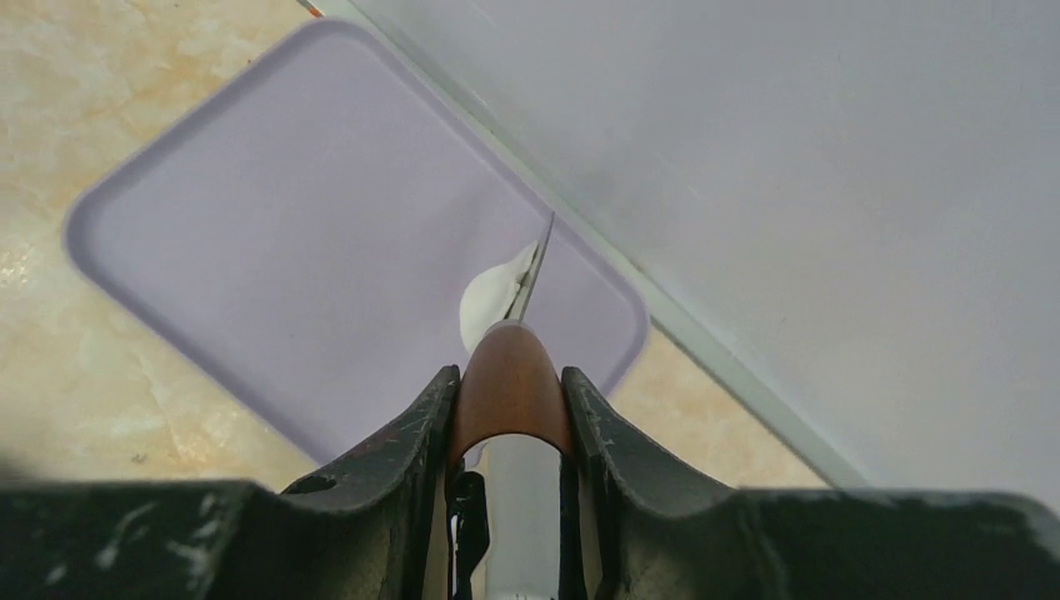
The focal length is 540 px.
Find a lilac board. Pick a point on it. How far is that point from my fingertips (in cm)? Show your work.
Where the fingertips would meet: pixel (515, 378), depth ≈ 14.9 cm
Lilac board: pixel (293, 231), depth ≈ 32.5 cm
Ahead = object depth - fingertip depth = 32.5 - 14.9 = 17.6 cm
Right of the fingertips ≈ -13.9 cm
Down from the fingertips ≈ -6.4 cm
Total distance = √(ahead² + right² + down²) = √(17.6² + (-13.9)² + (-6.4)²) = 23.3 cm
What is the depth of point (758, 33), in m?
0.221
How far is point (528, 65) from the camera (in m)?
0.327
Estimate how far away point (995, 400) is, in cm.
29.9
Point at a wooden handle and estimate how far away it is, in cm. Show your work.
Pixel: (509, 399)
Edges: (456, 397), (561, 387)
Span in pixels = √((561 - 456)² + (397 - 387)²) = 105 px
Real span ≈ 2.4 cm
Distance from the camera = focal length × real span / span in pixels = 540 × 2.4 / 105 = 12.3 cm
